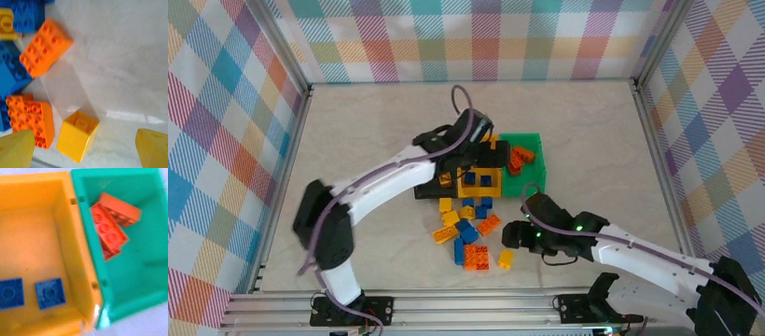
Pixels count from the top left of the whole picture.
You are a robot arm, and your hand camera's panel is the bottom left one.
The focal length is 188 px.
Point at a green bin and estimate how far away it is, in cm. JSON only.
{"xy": [149, 270], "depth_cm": 28.0}
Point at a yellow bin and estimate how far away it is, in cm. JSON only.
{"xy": [16, 199], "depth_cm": 20.9}
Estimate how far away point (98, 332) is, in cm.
25.6
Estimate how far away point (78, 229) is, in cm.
19.0
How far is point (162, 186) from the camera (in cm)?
23.5
